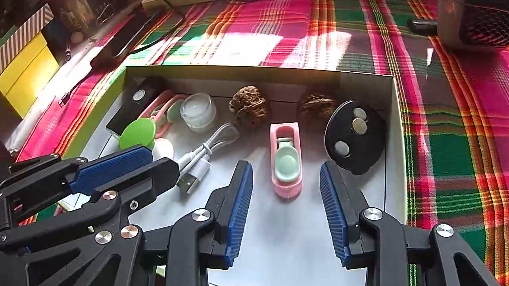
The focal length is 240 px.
Tell me whether the small heater is left or right of the pink clip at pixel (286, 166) in the image.
(1) right
(2) left
1

Judging by the image, which way, down or up, should the pink clip go to reach the small heater?
(1) up
(2) down
1

Is the pink clip less than 0.03 metres wide?
(1) No
(2) Yes
2

